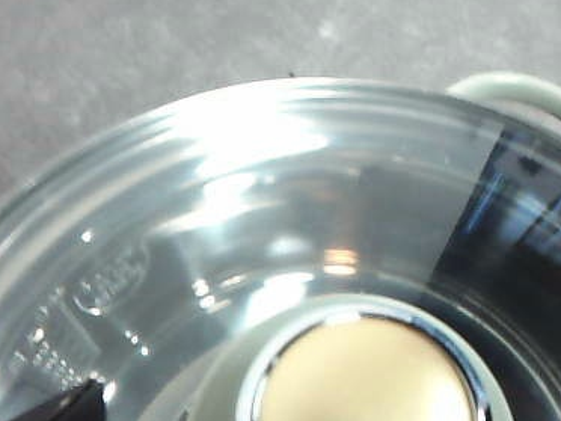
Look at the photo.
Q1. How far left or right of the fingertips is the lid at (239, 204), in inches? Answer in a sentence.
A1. Compared with the fingertips, the lid at (239, 204) sits off to the side by 1.3 in left.

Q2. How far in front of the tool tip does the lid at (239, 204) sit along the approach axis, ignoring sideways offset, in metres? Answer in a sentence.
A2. In the gripper's forward direction, the gap from the tips to the lid at (239, 204) measures 0.105 m.

